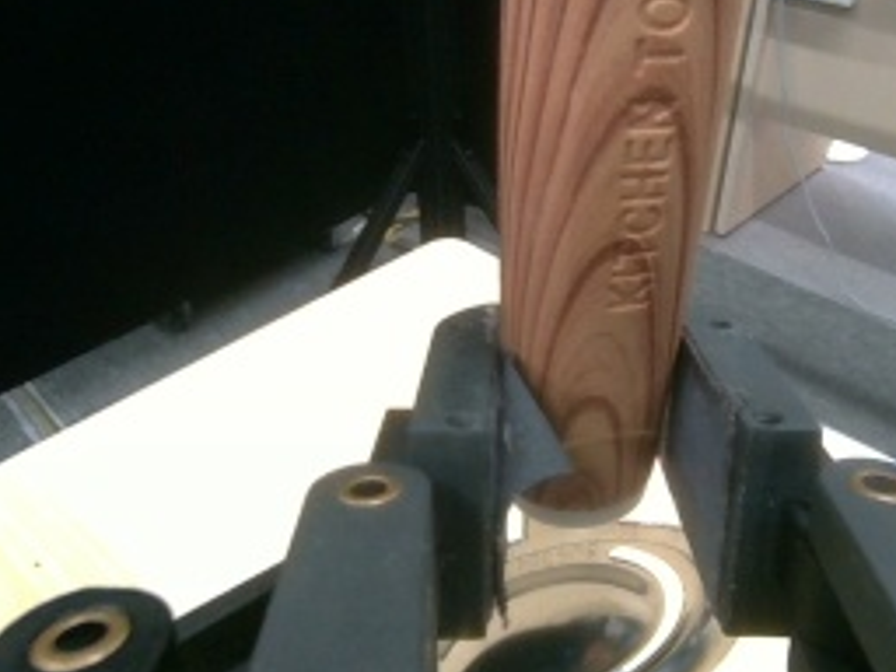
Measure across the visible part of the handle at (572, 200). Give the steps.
Physical size ≈ 2.3 cm
Opposite edges: (499, 199), (706, 204)
Apparent size = √((706 - 499)² + (204 - 199)²) = 207 px
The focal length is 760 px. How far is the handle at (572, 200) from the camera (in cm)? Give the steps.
Depth = focal length × physical size / apparent size = 760 × 2.3 / 207 = 8.4 cm
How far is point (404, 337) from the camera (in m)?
0.571
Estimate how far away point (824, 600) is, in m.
0.074
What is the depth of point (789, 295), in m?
1.761
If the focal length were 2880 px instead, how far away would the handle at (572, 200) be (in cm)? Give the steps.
Depth = focal length × physical size / apparent size = 2880 × 2.3 / 207 = 32.0 cm
